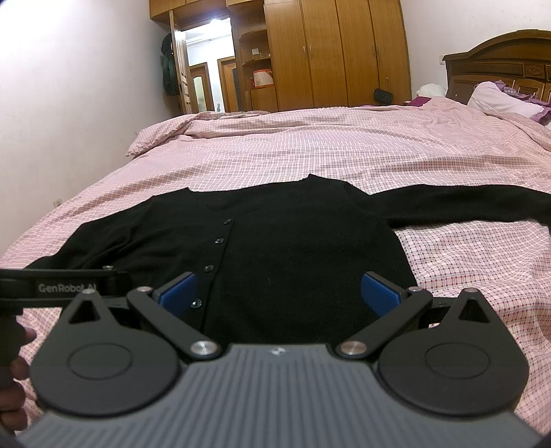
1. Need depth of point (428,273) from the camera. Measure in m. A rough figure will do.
Its depth is about 0.21m.
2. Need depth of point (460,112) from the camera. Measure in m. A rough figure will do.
Its depth is about 0.97m.
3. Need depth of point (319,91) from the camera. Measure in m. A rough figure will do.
Its depth is about 2.71m.
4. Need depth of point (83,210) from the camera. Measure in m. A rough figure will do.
Its depth is about 0.46m.
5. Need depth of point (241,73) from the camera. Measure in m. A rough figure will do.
Its depth is about 3.17m.
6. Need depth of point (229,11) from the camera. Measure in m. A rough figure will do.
Its depth is about 2.49m.
